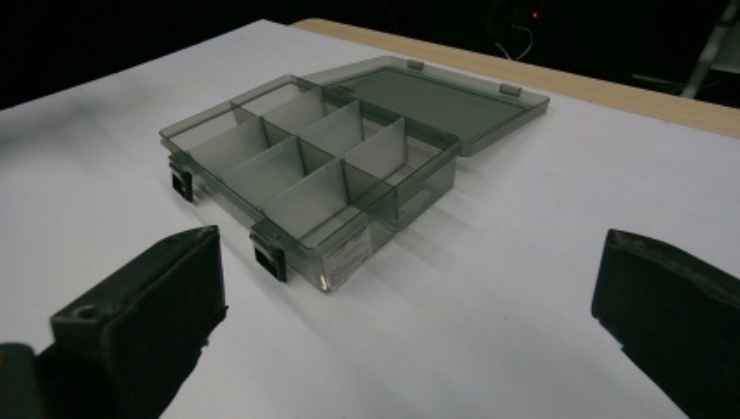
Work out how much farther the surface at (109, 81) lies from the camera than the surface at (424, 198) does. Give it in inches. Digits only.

11.9

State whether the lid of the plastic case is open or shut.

The lid is open, lying back behind the case.

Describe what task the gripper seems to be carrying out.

The gripper seems to be approaching an empty compartment case, perhaps to close it or put something in it, but the exact task isn't clear.

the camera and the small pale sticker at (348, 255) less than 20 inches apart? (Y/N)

Y

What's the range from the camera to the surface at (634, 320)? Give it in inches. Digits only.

3.0

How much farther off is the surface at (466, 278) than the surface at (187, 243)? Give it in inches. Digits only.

5.5

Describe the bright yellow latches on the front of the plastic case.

The latches on the front of the case are black, not bright yellow, and there are two of them.

